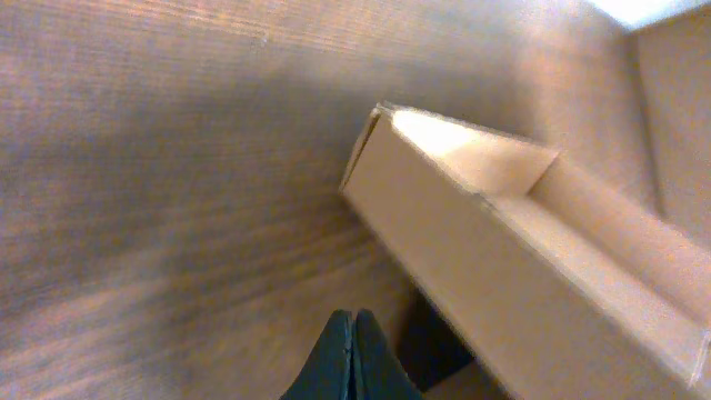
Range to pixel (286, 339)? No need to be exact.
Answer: approximately 0.14 metres
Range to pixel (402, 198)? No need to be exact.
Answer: approximately 0.13 metres
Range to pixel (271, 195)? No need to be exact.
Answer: approximately 0.14 metres
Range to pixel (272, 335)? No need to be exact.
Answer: approximately 0.13 metres
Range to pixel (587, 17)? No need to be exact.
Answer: approximately 0.50 metres
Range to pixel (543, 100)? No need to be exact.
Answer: approximately 0.35 metres
